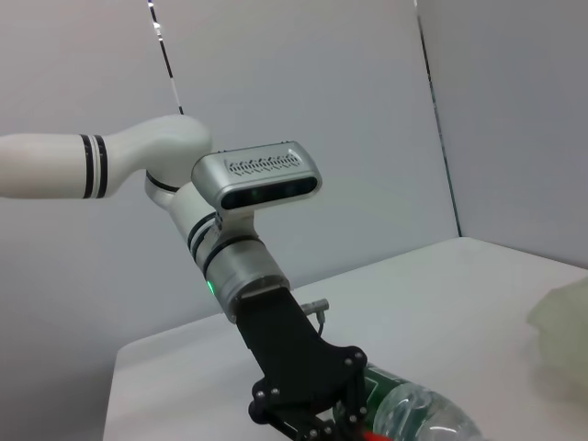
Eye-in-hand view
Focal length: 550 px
How far away from the viewer does pixel (x=45, y=73) sit (centimeters)? A rough figure will do. Number only.
77
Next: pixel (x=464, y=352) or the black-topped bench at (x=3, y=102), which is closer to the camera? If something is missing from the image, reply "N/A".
N/A
Depth reading at pixel (x=303, y=78) (centimeters)? A rough figure will do. Number only.
86
Please tell me the depth of the pale grey wall at (x=303, y=83) as seen from the camera. Use centimeters. A rough figure will do. Number only. If something is missing from the image, reply "N/A".
86
